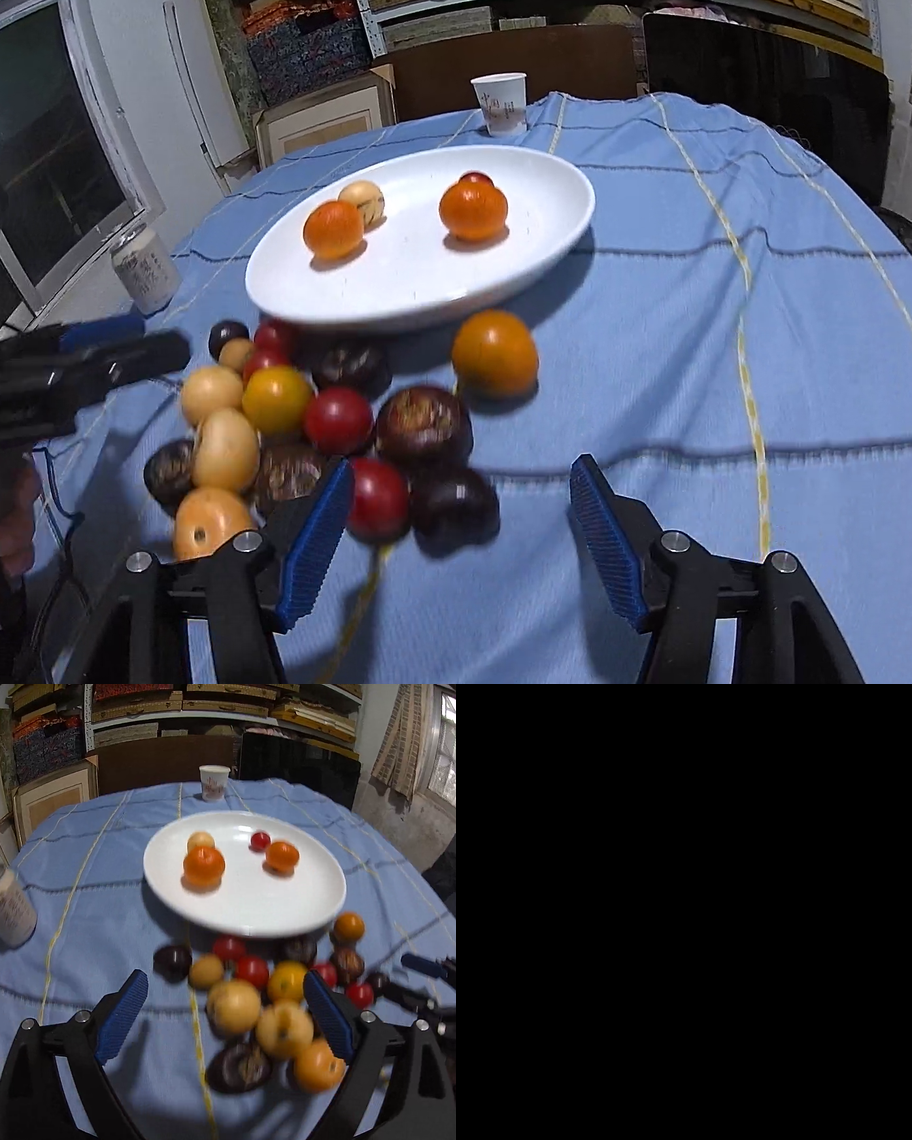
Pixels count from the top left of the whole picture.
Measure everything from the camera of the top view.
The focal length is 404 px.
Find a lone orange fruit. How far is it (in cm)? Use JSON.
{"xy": [495, 352], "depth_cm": 16.8}
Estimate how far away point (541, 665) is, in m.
0.102
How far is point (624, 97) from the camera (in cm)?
103.4
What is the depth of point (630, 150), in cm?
37.9
